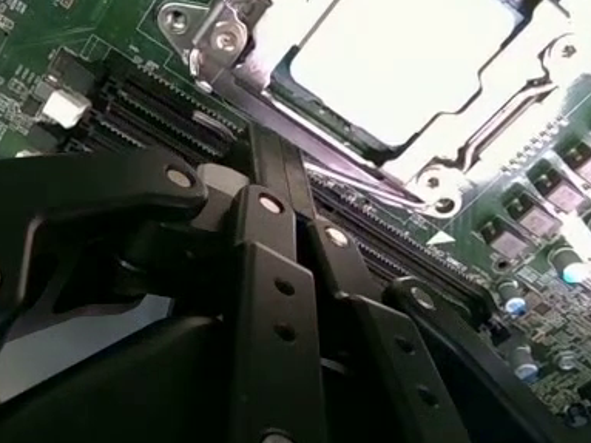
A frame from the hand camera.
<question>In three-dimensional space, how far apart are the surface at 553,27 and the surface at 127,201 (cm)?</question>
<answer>Roughly 11.3 cm in a straight line.</answer>
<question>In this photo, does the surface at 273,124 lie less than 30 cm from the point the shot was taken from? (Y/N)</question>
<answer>Y</answer>
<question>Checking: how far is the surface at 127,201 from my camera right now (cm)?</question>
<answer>About 10.0 cm from the camera.</answer>
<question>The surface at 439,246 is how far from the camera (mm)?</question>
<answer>The camera is 198 mm from the surface at 439,246.</answer>
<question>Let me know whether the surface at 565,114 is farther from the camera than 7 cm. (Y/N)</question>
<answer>Y</answer>
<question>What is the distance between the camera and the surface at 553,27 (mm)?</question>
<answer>The camera is 153 mm from the surface at 553,27.</answer>
